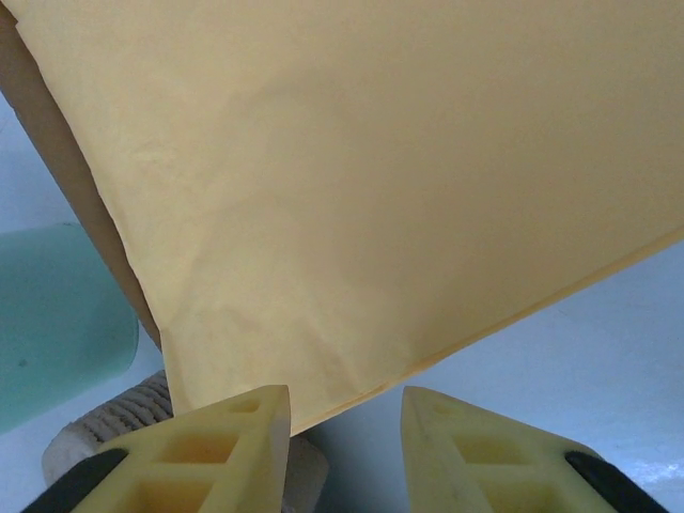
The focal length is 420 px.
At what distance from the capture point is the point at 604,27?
0.092 m

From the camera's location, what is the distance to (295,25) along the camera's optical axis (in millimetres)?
125

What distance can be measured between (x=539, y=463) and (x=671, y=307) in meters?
0.100

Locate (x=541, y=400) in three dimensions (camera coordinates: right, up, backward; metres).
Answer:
(0.074, -0.052, -0.152)

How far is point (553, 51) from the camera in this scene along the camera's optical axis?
0.316 feet

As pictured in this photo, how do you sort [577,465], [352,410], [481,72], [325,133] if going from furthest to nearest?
[352,410], [325,133], [481,72], [577,465]

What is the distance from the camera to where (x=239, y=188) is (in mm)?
144

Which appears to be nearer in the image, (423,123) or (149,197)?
(423,123)

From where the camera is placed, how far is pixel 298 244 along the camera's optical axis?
0.133 m

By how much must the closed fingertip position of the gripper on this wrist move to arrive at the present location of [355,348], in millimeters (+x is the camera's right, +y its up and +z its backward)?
(3, 7, -25)

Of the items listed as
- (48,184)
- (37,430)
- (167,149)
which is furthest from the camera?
(37,430)

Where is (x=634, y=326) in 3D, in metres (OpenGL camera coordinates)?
(0.095, -0.022, -0.134)

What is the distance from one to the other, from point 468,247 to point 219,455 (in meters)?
0.075

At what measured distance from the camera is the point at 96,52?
0.521 feet

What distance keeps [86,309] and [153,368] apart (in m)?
0.055

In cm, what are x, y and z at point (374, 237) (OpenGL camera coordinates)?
(1.0, 0.5, -12.1)

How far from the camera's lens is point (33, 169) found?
26.6 centimetres

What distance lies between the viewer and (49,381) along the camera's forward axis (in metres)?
0.210

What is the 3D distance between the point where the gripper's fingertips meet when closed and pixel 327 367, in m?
0.029

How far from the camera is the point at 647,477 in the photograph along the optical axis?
0.142 meters

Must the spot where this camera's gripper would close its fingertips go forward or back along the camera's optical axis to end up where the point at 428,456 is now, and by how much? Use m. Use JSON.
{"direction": "back", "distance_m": 0.026}

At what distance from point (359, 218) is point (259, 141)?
4.4cm

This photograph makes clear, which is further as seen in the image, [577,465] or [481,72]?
[481,72]

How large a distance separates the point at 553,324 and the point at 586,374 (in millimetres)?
20

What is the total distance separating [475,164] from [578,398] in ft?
0.316

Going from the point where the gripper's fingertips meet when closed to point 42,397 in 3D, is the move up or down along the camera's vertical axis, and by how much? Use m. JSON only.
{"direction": "down", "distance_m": 0.038}

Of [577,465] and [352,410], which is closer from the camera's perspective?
[577,465]
